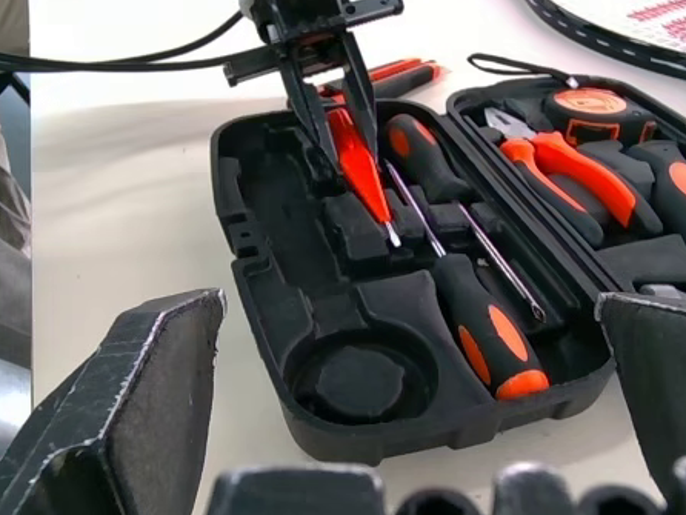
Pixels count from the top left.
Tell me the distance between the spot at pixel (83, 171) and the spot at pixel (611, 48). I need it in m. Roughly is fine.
0.44 m
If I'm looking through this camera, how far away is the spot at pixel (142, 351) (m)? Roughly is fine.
0.07 m
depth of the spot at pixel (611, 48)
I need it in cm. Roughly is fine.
53 cm
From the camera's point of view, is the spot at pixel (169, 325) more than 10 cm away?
no
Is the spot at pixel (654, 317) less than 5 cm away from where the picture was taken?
no
